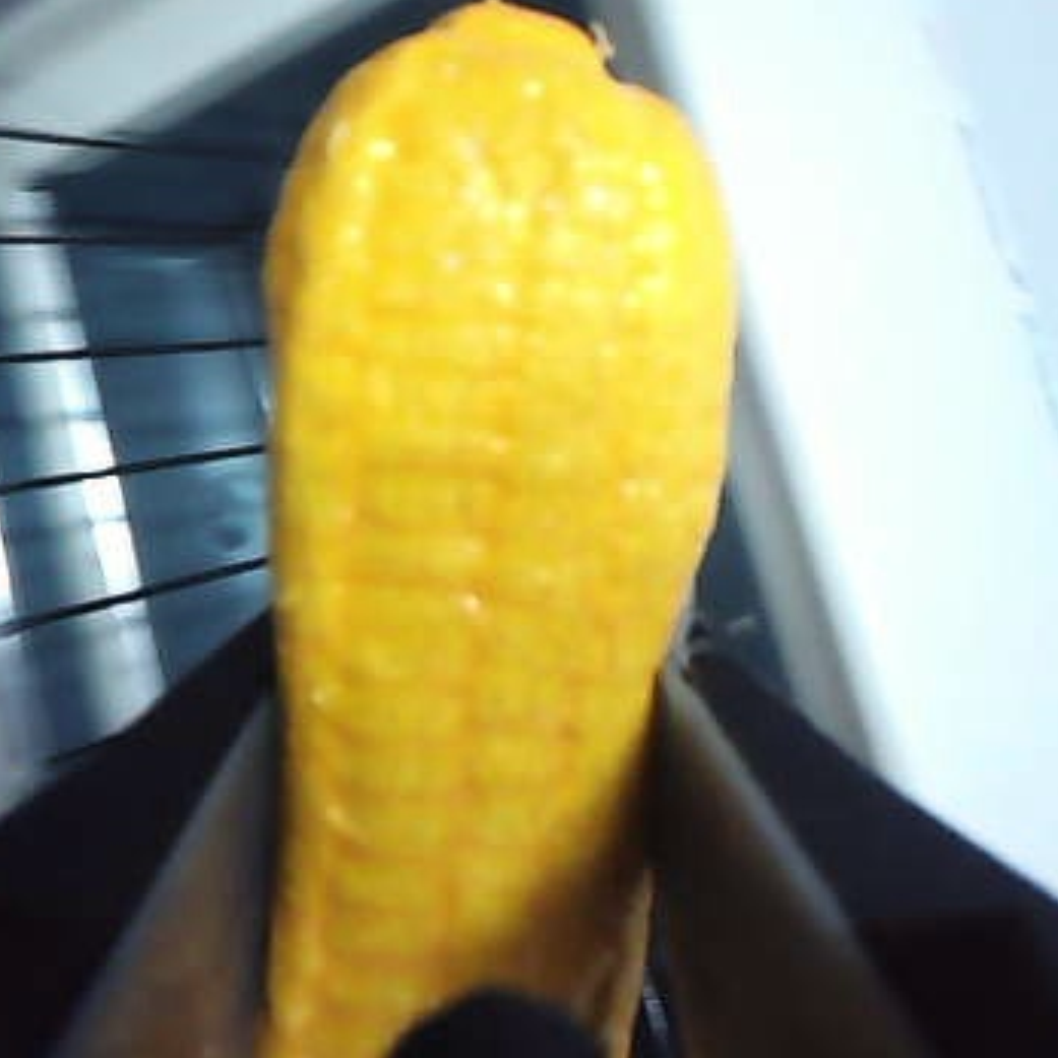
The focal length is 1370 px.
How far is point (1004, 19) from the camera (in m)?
0.549
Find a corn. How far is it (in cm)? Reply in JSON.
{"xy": [498, 266], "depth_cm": 9.5}
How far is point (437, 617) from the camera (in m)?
0.099
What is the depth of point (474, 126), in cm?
9.7
